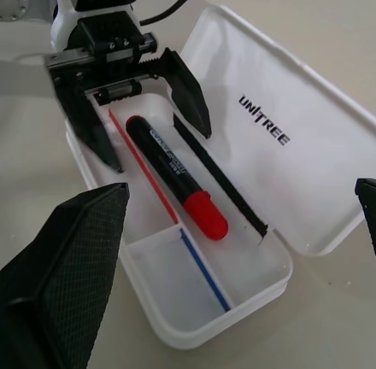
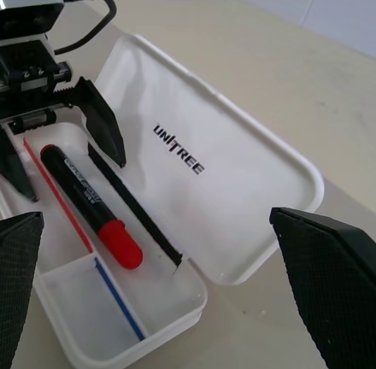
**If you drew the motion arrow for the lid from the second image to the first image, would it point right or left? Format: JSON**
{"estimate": "right"}

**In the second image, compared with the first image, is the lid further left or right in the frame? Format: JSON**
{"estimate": "left"}

